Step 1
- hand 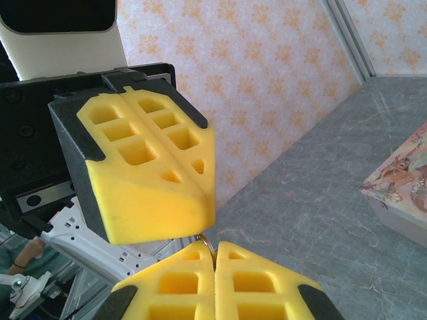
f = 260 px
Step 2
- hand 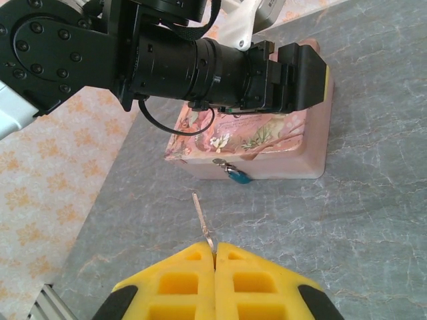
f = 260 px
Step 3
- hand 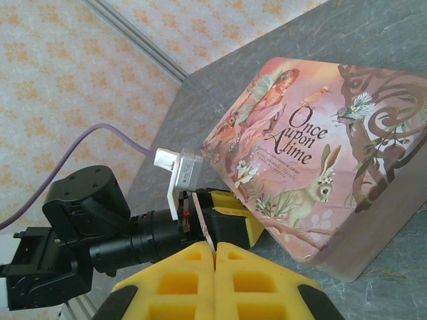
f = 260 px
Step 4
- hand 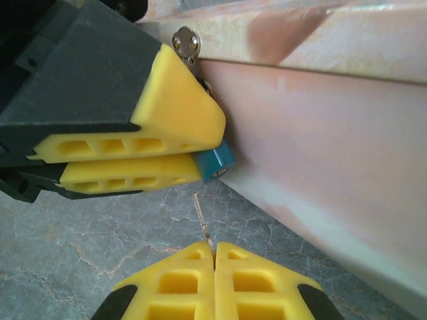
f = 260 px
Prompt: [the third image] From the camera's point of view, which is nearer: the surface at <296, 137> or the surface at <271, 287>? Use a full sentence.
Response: Measured from the camera, the closer of the surface at <296, 137> and the surface at <271, 287> is the surface at <271, 287>.

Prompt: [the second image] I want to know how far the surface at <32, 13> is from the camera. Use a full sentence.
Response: The z-distance from the camera to the surface at <32, 13> is 14 cm.

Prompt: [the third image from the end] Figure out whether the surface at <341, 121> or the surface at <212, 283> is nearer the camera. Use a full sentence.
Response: Out of the surface at <212, 283> and the surface at <341, 121>, closest to the camera is the surface at <212, 283>.

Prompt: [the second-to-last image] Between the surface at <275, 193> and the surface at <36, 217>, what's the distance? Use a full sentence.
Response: Measured point to point, the surface at <275, 193> and the surface at <36, 217> are 66 cm apart.

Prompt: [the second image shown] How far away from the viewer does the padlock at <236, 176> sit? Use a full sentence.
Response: By my estimate, the padlock at <236, 176> is 40 cm from the camera.

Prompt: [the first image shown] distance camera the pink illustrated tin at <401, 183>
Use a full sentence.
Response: The pink illustrated tin at <401, 183> appears at a camera distance of 36 cm.

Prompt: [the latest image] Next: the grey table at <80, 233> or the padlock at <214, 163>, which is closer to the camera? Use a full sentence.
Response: Looking at the grey table at <80, 233> and the padlock at <214, 163>, what sits nearer the lens is the padlock.

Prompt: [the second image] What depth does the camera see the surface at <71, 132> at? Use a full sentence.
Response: The camera is separated from the surface at <71, 132> by 73 cm.

